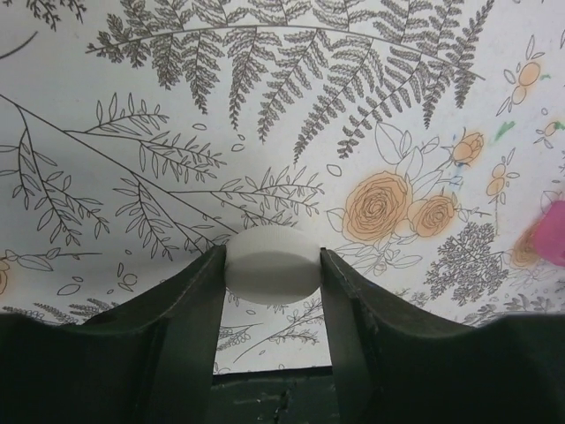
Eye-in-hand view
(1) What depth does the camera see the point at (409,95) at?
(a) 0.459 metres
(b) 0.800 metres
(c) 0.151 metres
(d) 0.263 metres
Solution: (c) 0.151 metres
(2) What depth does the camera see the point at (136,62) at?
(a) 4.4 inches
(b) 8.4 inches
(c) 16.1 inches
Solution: (a) 4.4 inches
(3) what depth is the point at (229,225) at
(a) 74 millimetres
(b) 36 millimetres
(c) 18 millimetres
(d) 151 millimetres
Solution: (d) 151 millimetres
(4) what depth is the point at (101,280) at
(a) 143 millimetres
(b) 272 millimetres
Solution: (a) 143 millimetres
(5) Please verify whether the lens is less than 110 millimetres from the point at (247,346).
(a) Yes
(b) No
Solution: (b) No
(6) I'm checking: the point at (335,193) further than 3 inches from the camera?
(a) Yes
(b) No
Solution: (a) Yes
